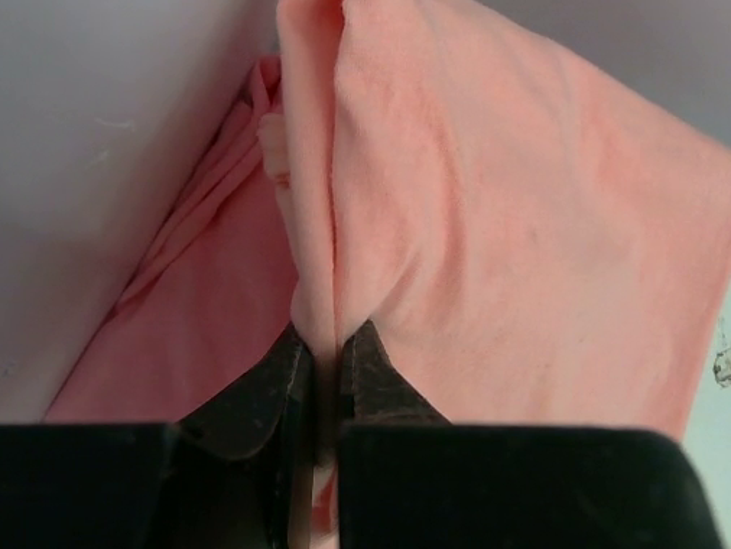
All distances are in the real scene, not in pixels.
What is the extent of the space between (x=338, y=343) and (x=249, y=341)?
11.7 cm

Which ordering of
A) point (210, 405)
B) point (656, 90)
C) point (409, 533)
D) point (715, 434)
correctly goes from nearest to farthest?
point (409, 533) < point (210, 405) < point (656, 90) < point (715, 434)

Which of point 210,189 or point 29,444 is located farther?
point 210,189

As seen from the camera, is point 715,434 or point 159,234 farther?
point 715,434

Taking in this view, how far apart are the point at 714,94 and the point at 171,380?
0.278 metres

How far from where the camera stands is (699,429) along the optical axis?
31.8 centimetres

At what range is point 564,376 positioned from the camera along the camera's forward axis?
205 millimetres

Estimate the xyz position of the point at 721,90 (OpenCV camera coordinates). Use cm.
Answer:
(16.5, -8.5, 26.1)

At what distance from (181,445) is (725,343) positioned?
363mm

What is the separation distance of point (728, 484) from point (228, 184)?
0.317 metres

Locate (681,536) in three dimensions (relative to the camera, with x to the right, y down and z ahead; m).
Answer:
(0.017, 0.014, 0.031)

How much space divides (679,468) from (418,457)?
0.051ft

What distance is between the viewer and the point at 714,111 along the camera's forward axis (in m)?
0.277

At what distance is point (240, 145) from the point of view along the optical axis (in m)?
0.241

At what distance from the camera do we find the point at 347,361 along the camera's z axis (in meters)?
0.111

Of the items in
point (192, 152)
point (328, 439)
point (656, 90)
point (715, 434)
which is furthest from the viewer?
point (715, 434)

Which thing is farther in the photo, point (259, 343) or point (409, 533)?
point (259, 343)

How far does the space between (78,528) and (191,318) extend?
0.702ft

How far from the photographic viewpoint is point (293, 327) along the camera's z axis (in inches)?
5.17

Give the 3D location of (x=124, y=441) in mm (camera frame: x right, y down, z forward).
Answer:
(-15, 10, 35)

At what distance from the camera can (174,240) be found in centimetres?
23.7

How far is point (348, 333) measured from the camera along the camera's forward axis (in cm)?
12.8

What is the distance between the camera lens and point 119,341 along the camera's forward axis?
23.2 cm
